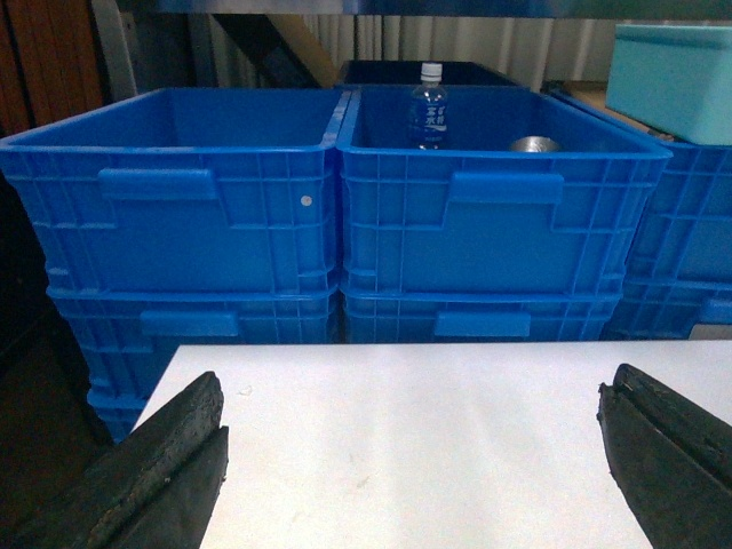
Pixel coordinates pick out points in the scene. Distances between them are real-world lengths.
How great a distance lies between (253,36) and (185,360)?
0.960m

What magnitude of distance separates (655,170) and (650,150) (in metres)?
0.028

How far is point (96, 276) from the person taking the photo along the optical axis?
1.568 ft

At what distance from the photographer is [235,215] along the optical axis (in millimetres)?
443

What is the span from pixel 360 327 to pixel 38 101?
0.721 metres

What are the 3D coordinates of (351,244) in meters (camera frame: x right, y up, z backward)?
(-0.027, 0.043, -0.479)

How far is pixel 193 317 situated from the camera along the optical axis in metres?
0.492

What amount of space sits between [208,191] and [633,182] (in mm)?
399

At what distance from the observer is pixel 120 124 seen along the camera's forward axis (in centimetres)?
60.4

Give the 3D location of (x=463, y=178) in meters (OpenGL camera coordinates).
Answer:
(0.078, 0.097, -0.419)

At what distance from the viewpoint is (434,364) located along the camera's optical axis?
0.483 m

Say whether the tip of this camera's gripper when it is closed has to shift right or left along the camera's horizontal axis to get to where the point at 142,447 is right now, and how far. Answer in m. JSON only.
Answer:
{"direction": "left", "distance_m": 0.048}

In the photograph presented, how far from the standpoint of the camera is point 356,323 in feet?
1.720

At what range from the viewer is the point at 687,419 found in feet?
0.269

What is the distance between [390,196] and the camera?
0.443m

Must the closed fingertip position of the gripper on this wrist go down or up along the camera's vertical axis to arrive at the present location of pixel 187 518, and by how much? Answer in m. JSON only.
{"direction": "down", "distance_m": 0.022}

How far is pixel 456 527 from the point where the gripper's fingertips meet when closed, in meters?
0.280

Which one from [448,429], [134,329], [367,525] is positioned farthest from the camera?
[134,329]

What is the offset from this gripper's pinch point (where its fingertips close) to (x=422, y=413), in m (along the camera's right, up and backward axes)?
(0.033, -0.096, -0.327)

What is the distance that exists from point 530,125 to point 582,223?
1.326ft

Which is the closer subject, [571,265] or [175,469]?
[175,469]

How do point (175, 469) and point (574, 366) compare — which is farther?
point (574, 366)

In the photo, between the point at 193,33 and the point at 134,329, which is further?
the point at 193,33

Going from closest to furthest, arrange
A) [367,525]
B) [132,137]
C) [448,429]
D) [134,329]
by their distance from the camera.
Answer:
[367,525]
[448,429]
[134,329]
[132,137]

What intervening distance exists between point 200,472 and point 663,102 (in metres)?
0.582

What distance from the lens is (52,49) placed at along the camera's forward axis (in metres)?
0.765

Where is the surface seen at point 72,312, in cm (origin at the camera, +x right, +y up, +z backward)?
(-33.5, -3.0, -50.6)
